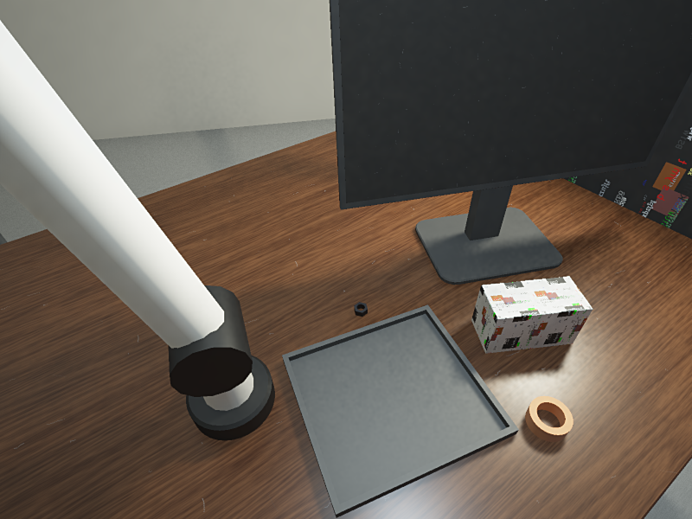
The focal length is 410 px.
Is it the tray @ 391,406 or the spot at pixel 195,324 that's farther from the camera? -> Between the tray @ 391,406 and the spot at pixel 195,324, the one lying at greater depth is the tray @ 391,406.
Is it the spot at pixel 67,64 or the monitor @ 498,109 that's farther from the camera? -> Between the spot at pixel 67,64 and the monitor @ 498,109, the one lying at greater depth is the spot at pixel 67,64.
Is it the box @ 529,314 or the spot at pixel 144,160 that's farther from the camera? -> Between the box @ 529,314 and the spot at pixel 144,160, the one lying at greater depth is the spot at pixel 144,160.
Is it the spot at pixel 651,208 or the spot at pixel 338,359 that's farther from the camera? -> Between the spot at pixel 651,208 and the spot at pixel 338,359, the one lying at greater depth is the spot at pixel 651,208.
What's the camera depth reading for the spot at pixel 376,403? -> The z-distance from the camera to the spot at pixel 376,403 is 52.0 centimeters.
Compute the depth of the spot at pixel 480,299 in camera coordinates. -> Seen from the camera, the spot at pixel 480,299 lies at a depth of 57.2 centimeters.
